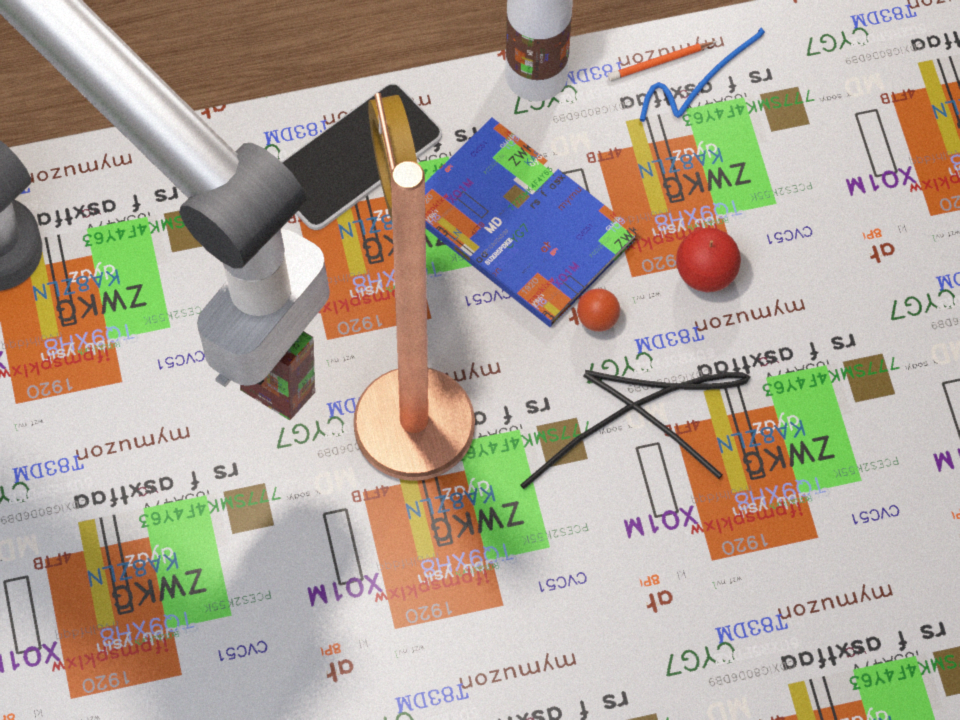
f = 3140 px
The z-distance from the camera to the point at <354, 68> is 3.7 metres.
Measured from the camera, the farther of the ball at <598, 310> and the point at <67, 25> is the ball at <598, 310>.
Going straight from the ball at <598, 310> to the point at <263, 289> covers 0.5 metres.
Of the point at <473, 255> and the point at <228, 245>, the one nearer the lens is the point at <228, 245>.
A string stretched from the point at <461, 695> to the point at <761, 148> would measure 0.6 metres.
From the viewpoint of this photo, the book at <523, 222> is 2.9 metres away.
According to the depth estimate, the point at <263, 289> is 2.4 metres from the camera.
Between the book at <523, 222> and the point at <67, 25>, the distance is 0.7 metres.
